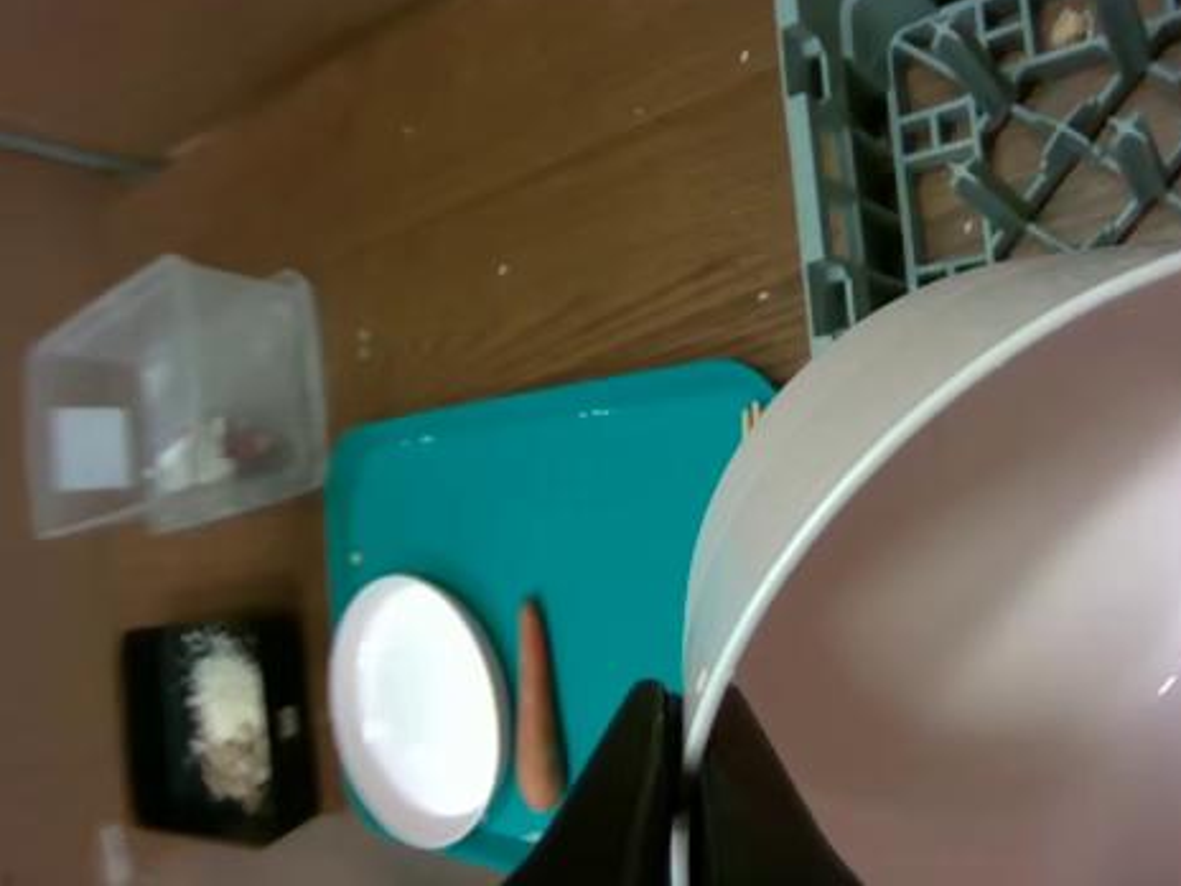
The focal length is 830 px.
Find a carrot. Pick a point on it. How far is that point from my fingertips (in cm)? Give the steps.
Where the fingertips would meet: at (680, 727), depth ≈ 9.5 cm
Carrot: at (533, 724), depth ≈ 50.6 cm
Forward = object depth − fingertip depth = 50.6 − 9.5 = 41.1 cm
Right of the fingertips ≈ -9.1 cm
Down from the fingertips ≈ 14.9 cm
Distance = √(forward² + right² + down²) = √(41.1² + (-9.1)² + 14.9²) = 44.7 cm
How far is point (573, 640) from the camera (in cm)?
51.4
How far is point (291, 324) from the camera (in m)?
0.688
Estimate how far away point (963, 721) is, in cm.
15.6
